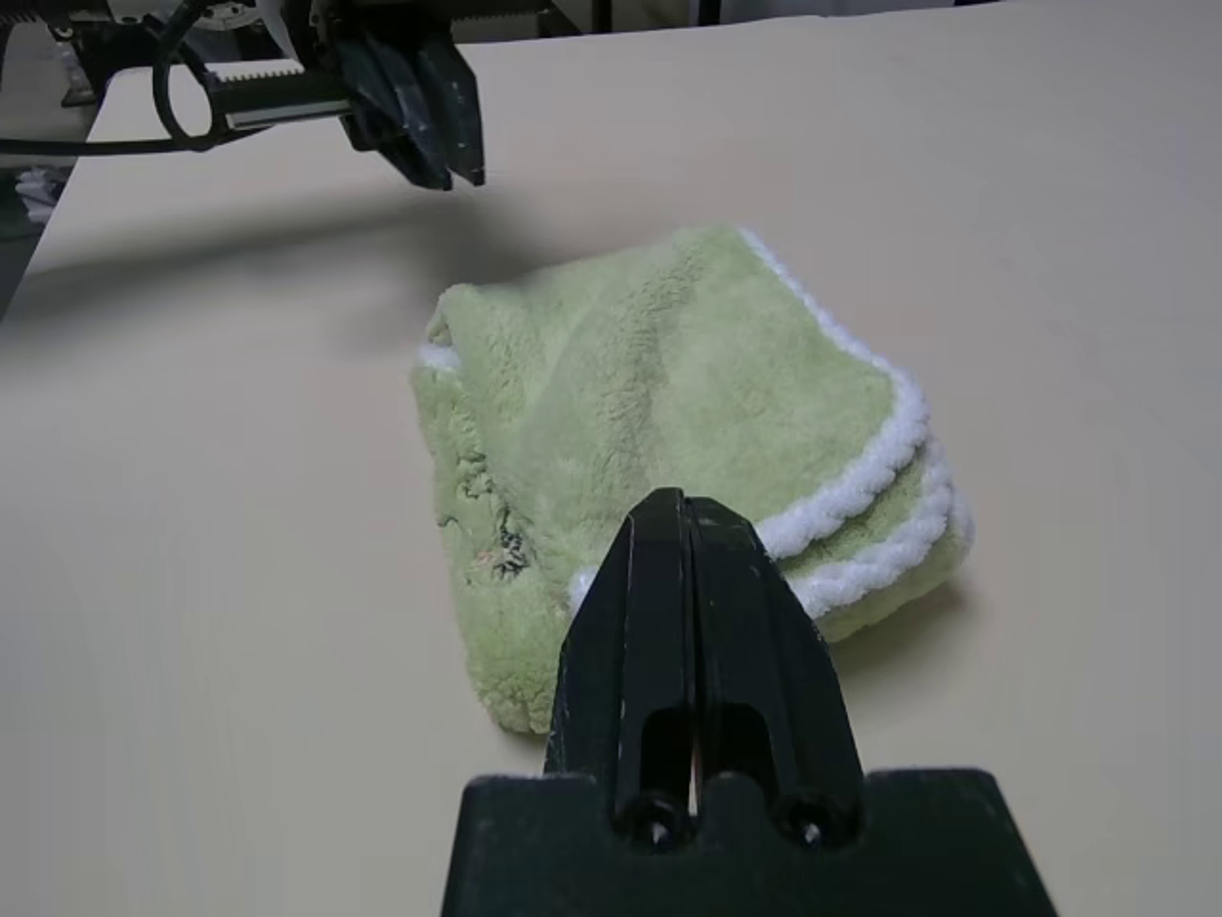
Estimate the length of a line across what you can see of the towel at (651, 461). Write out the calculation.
Physical span ~ 13.7 cm
Edges: (441, 527), (912, 380)
Span in the image = sqrt((912 - 441)**2 + (527 - 380)**2) = 493 px
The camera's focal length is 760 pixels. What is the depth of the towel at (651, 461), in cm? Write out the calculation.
Depth = focal length * physical span / span in the image = 760 * 13.7 / 493 = 21.1 cm
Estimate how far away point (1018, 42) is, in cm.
70.2
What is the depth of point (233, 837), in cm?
16.6
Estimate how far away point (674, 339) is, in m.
0.23
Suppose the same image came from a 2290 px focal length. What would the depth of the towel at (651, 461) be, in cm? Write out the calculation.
Depth = focal length * physical span / span in the image = 2290 * 13.7 / 493 = 63.6 cm
